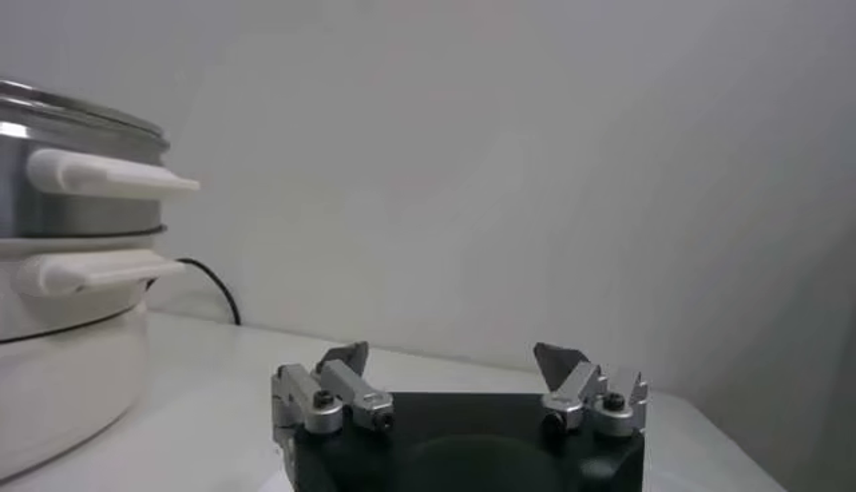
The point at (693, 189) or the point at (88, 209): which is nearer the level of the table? Of the point at (693, 189) and the point at (88, 209), the point at (88, 209) is lower.
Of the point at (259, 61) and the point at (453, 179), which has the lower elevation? The one that's lower is the point at (453, 179).
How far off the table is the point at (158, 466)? Measured up from the table, the point at (158, 466) is at 0.000 m.
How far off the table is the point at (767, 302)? Measured up from the table, the point at (767, 302) is at 0.128 m.
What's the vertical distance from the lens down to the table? The lens's height over the table is 0.195 m.
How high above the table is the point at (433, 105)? Measured up from the table, the point at (433, 105) is at 0.325 m.
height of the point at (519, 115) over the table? The point at (519, 115) is 0.322 m above the table.
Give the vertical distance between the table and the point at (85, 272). Measured up from the table, the point at (85, 272) is at 0.137 m.
